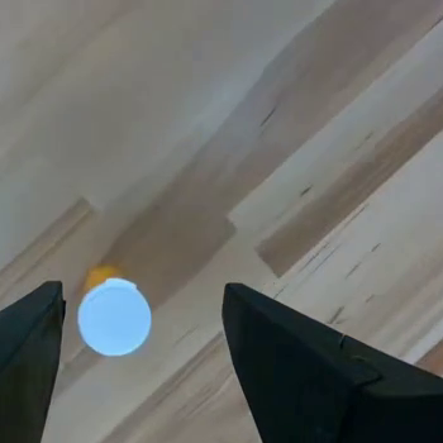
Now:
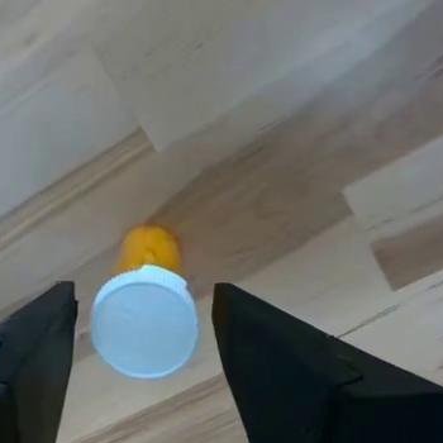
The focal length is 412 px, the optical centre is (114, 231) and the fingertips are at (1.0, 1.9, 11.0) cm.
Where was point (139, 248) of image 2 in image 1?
[101, 276]
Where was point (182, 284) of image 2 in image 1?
[136, 288]
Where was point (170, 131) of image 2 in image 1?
[104, 195]
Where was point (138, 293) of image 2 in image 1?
[108, 295]
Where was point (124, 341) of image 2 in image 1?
[102, 330]
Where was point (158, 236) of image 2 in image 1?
[110, 269]
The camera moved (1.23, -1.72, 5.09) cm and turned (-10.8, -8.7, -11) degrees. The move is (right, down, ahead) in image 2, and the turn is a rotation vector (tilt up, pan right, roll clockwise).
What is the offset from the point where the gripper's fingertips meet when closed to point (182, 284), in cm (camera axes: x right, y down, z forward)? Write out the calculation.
Same point in image 1: (136, 288)
Lens distortion: small
With the camera's turn undone = (136, 288) rotated by (10.8, 8.7, 11) degrees = (195, 220)
Disparity in y = 220 - 284 = -64 px
Pixels from centre = 220 - 231 = -11 px
Depth = (focal length × move down - pixels from centre × move ahead) / disparity = (412 × (-1.72) - (-11) × 5.09) / (-64) = (-708.64 - (-55.99)) / (-64) = -652.65 / (-64) = 10.2 cm
Right of the camera = (x - centre x) × depth / focal length = (182 - 114) × 10.2 / 412 = 1.7 cm
Down from the camera = (y - centre y) × depth / focal length = (284 - 231) × 10.2 / 412 = 1.3 cm
Offset = (right, down, depth) - fingertips = (1.7, 1.3, 10.2) - (1.0, 1.9, 11.0) = (0.7, -0.6, -0.8) cm
Is that point where the fingertips would close? yes
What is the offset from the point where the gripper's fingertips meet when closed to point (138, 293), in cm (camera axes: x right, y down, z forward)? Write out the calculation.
Same point in image 1: (108, 295)
Lens distortion: small
With the camera's turn undone = (108, 295) rotated by (10.8, 8.7, 11) degrees = (166, 221)
Disparity in y = 221 - 293 = -72 px
Pixels from centre = 221 - 231 = -10 px
Depth = (focal length × move down - pixels from centre × move ahead) / disparity = (412 × (-1.72) - (-10) × 5.09) / (-72) = (-708.64 - (-50.9)) / (-72) = -657.74 / (-72) = 9.1 cm
Right of the camera = (x - centre x) × depth / focal length = (138 - 114) × 9.1 / 412 = 0.5 cm
Down from the camera = (y - centre y) × depth / focal length = (293 - 231) × 9.1 / 412 = 1.4 cm
Offset = (right, down, depth) - fingertips = (0.5, 1.4, 9.1) - (1.0, 1.9, 11.0) = (-0.5, -0.5, -1.9) cm
Is that point where the fingertips would close? maybe
